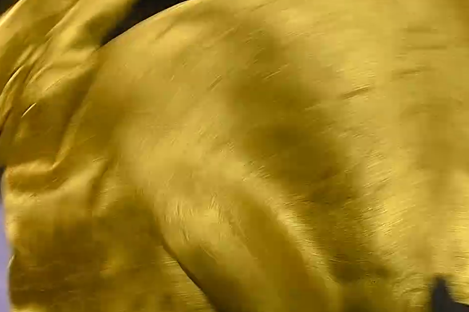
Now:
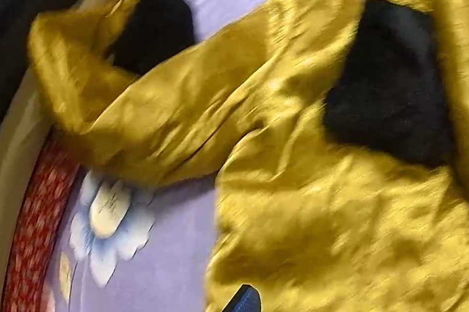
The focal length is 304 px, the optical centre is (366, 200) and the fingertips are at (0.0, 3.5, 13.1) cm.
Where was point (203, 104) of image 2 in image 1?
[5, 73]
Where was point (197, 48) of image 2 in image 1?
[21, 1]
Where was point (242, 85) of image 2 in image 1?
[43, 40]
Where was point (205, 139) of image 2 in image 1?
[4, 119]
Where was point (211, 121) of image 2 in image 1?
[10, 94]
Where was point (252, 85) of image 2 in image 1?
[51, 37]
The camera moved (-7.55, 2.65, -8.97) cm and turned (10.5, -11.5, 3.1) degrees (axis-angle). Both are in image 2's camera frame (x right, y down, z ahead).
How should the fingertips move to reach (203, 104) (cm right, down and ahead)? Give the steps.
Same point in image 1: (5, 73)
Lens distortion: too large to triangulate
Depth by eye ≈ 19.8 cm
Right of the camera ≈ -12.4 cm
Down from the camera ≈ -7.4 cm
From the fingertips = (right, down, depth) - fingertips = (-12.4, -7.4, 19.8) - (0.0, 3.5, 13.1) = (-12.4, -10.9, 6.7) cm
Between the fingers? no
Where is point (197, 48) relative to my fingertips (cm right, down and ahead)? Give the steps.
Same point in image 1: (21, 1)
Lens distortion: too large to triangulate
Depth by eye ≈ 20.1 cm
Right of the camera ≈ -14.1 cm
Down from the camera ≈ -12.7 cm
From the fingertips = (right, down, depth) - fingertips = (-14.1, -12.7, 20.1) - (0.0, 3.5, 13.1) = (-14.1, -16.2, 7.0) cm
Between the fingers? no
